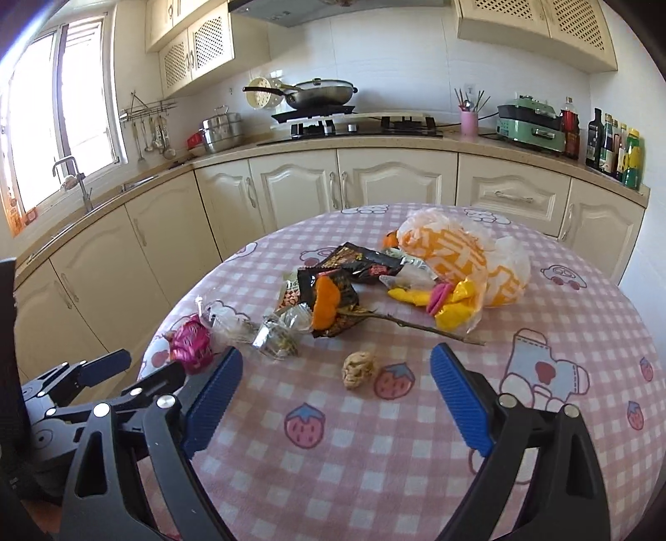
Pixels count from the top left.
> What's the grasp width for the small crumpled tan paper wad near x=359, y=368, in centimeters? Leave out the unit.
2.3
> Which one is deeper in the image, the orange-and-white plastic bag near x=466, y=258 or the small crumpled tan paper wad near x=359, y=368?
orange-and-white plastic bag
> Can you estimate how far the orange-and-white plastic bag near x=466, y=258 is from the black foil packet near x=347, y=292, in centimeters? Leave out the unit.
10.4
